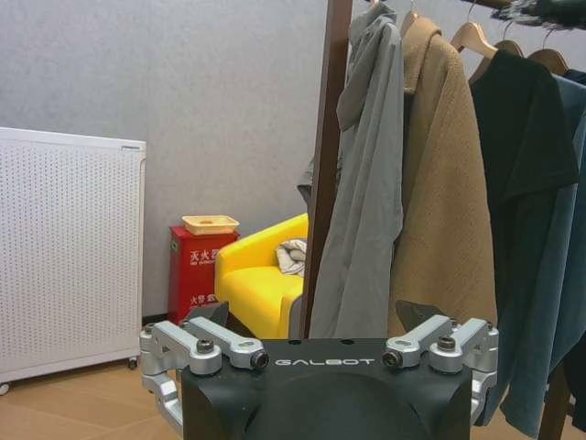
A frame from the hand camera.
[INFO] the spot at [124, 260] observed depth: 159.7 centimeters
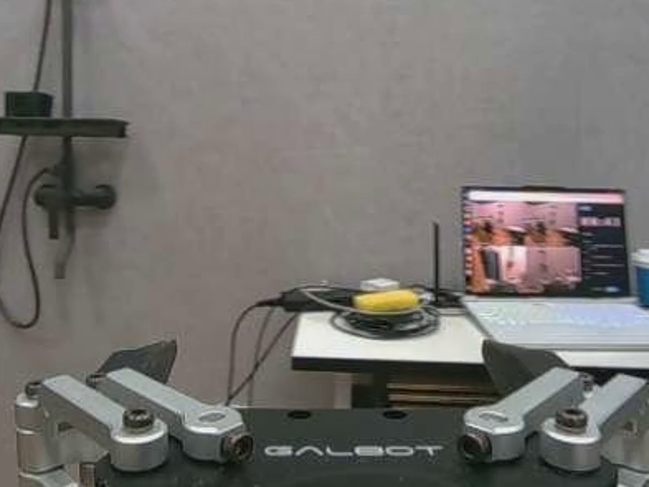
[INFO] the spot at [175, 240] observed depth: 126.2 centimeters
